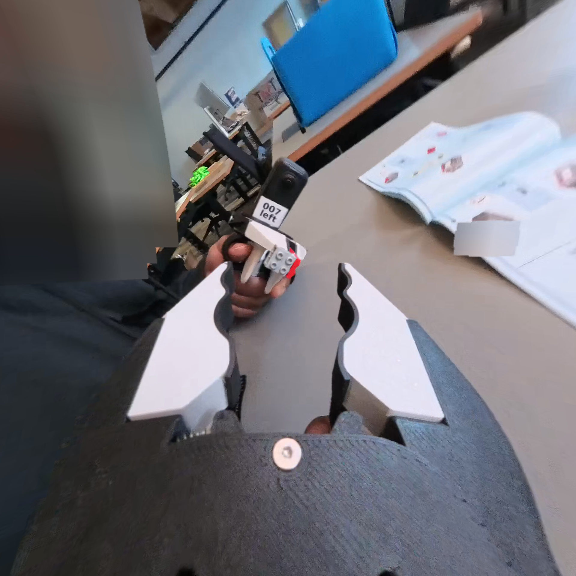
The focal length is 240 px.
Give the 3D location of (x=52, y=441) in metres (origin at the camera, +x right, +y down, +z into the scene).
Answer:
(-0.167, 0.109, 0.172)

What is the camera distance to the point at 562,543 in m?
0.102

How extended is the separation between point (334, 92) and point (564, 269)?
1086 mm

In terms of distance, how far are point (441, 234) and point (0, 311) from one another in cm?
40.7

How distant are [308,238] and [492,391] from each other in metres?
0.286

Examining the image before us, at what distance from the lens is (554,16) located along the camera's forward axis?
0.357 meters

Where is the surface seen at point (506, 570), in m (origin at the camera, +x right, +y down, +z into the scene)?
(0.034, 0.044, 0.038)

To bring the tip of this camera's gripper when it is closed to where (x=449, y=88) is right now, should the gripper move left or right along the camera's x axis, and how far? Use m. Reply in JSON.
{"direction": "right", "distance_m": 0.277}

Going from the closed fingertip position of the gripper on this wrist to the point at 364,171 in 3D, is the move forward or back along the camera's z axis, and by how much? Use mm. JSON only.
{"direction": "forward", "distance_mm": 251}

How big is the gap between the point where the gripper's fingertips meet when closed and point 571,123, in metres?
0.311

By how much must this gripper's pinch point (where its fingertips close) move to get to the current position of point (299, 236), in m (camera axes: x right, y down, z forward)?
(0.020, -0.069, 0.243)

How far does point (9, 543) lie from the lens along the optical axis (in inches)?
5.47

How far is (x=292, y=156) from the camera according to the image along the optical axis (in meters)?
0.928

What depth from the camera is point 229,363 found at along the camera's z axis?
74 mm

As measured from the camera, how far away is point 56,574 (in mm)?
37

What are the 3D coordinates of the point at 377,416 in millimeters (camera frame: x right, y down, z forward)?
(24, 35, 65)

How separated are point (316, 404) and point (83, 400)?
0.192 meters

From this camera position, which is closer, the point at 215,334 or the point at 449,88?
the point at 215,334

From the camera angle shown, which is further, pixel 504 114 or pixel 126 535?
pixel 504 114

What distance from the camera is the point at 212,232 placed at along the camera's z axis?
372.4 centimetres

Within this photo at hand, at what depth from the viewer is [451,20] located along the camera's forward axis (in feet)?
2.635

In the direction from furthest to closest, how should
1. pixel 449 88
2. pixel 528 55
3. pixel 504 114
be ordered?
pixel 449 88 → pixel 528 55 → pixel 504 114

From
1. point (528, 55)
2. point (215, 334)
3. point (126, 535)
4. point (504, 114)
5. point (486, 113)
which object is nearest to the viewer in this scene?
point (126, 535)

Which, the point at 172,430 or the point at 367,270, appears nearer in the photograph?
the point at 172,430

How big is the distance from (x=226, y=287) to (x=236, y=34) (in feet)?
22.583

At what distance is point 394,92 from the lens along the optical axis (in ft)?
2.746

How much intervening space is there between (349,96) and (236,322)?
1048 mm
